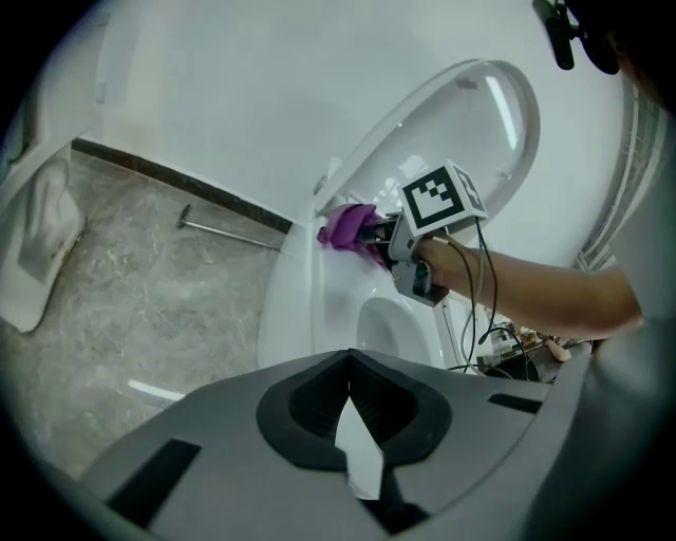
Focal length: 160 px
<question>i need the depth for the surface at (226, 295)</question>
<answer>0.509 meters.</answer>
<question>Are the camera and the surface at (254, 333) separated by more than 0.3 meters?</question>
<answer>Yes.</answer>
<question>Compute the depth of the surface at (455, 340) in camera coordinates.</question>
<answer>0.590 meters.</answer>
<question>dist the surface at (280, 211) to the surface at (254, 333)?</question>
<answer>0.550 meters.</answer>
<question>How far is the surface at (266, 376) from me, looking through this camera?</question>
<answer>0.069 meters.</answer>
<question>How far is the surface at (266, 376) away from the surface at (455, 340)?</question>
<answer>0.788 meters.</answer>
